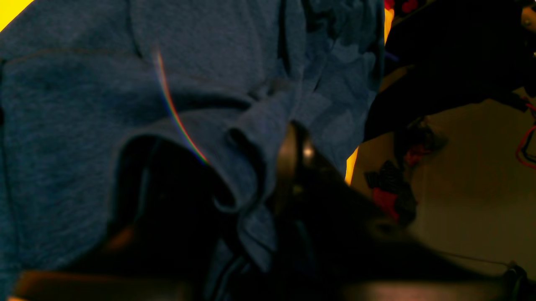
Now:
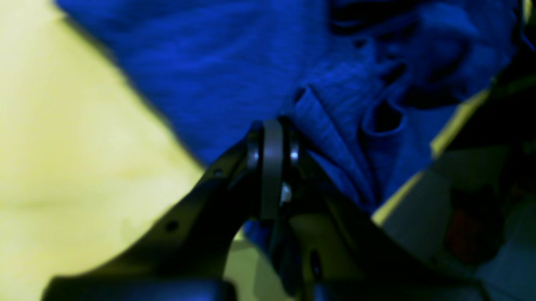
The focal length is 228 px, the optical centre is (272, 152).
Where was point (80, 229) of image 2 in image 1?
out of view
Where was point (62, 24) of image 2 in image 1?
out of view
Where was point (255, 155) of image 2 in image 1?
moved
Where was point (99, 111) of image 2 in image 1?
out of view
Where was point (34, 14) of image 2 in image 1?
out of view
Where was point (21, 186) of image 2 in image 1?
out of view
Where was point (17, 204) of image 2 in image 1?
out of view
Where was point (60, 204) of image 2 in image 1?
out of view
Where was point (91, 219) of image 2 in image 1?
out of view
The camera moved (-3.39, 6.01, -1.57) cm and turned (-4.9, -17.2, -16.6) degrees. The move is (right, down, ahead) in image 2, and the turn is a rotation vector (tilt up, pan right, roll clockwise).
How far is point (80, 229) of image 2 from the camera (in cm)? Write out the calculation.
Same point in image 1: out of view, so can't triangulate
Depth ≈ 11.8 cm
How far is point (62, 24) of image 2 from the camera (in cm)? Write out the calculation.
Same point in image 1: out of view, so can't triangulate
Depth ≈ 11.6 cm
